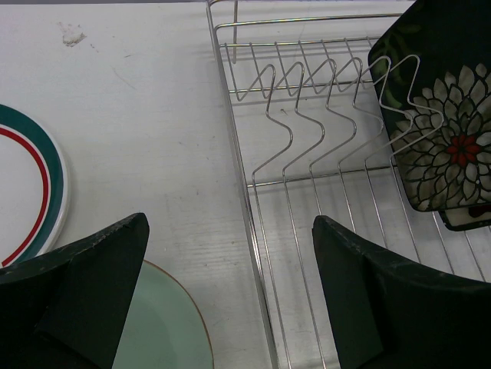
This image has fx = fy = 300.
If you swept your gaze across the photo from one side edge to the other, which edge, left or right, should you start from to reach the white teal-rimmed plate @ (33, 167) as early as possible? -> Left
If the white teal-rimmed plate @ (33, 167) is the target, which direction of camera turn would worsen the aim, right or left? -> Right
